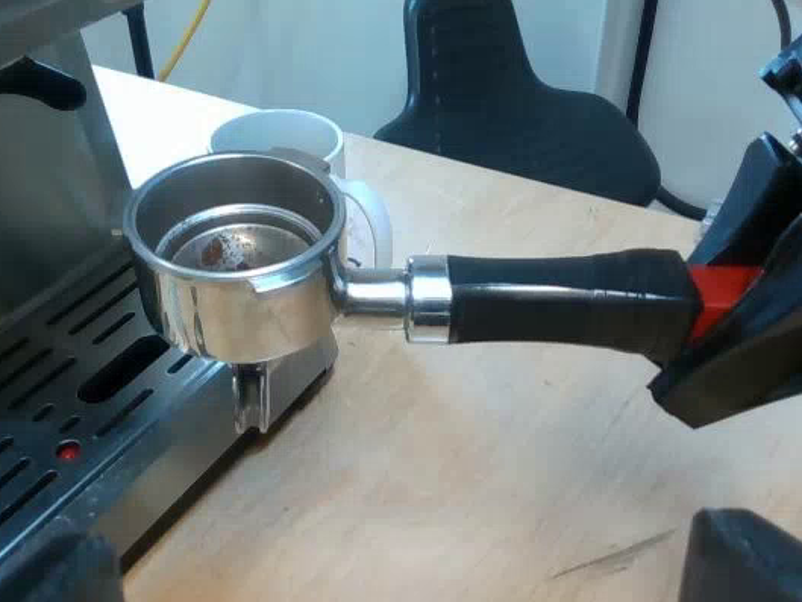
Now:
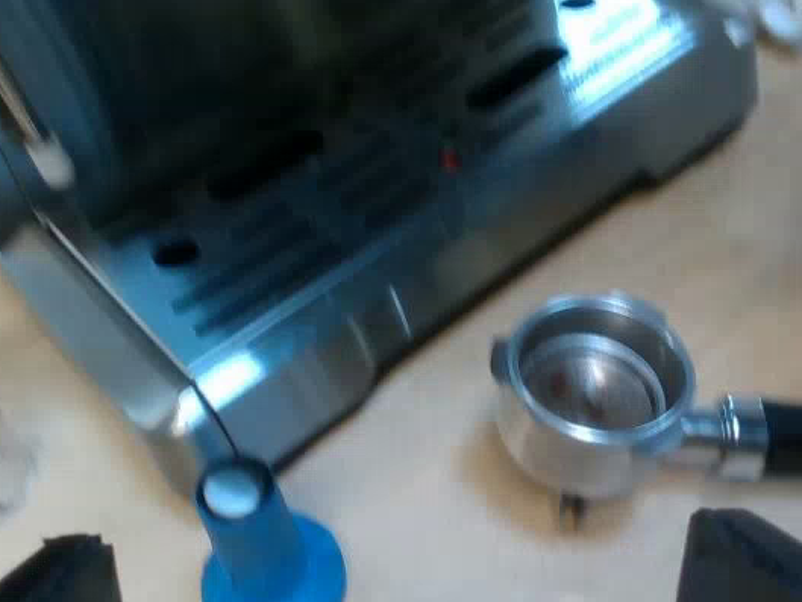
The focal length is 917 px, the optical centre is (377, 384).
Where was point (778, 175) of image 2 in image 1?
[367, 409]
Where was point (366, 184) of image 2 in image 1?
out of view
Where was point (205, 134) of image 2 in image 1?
out of view
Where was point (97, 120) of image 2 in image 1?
out of view
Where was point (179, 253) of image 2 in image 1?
out of view
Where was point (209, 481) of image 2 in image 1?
out of view
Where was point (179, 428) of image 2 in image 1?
out of view
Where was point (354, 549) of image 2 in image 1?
out of view
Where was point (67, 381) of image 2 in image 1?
out of view
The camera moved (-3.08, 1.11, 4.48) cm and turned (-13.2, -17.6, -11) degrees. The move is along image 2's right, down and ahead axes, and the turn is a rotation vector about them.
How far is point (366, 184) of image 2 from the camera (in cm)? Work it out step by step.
Match in image 1: out of view, so can't triangulate
Depth by eye ≈ 36.7 cm
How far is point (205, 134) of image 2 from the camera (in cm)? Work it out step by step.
Match in image 1: out of view, so can't triangulate
Depth by eye ≈ 39.5 cm
